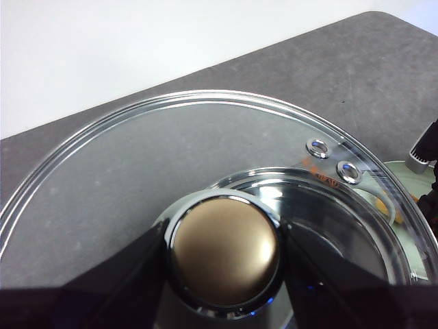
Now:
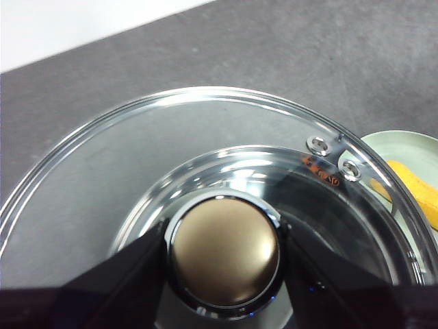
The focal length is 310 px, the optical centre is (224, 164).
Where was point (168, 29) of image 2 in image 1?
[203, 80]
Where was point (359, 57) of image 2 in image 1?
[368, 100]
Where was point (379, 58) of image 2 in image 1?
[386, 100]
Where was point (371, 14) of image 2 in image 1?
[379, 63]
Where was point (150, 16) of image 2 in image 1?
[189, 69]
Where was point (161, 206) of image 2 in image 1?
hidden
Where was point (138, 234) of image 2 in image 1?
hidden
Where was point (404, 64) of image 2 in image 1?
[409, 105]
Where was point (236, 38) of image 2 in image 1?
[260, 86]
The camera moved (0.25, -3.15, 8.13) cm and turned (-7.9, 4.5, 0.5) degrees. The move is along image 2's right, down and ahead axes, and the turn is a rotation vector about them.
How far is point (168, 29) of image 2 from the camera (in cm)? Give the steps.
Same point in image 1: (203, 80)
Lens distortion: small
Corrected for the turn = (203, 80) rotated by (7.9, -4.5, -0.5) degrees = (176, 31)
Shift in x = 176 − 168 = 8 px, too small to triangulate
Depth ≈ 63.8 cm
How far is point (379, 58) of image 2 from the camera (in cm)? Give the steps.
Same point in image 1: (386, 100)
Lens distortion: small
Corrected for the turn = (386, 100) rotated by (7.9, -4.5, -0.5) degrees = (361, 56)
Shift in x = 361 − 379 = -18 px
Pixels from centre = 361 − 224 = 137 px
Depth = (focal length × move right − pixels from centre × move ahead) / shift = (310 × 0.25 − 137 × 8.13) / (-18) = (77.5 − 1113.81) / (-18) = -1036.31 / (-18) = 57.6 cm
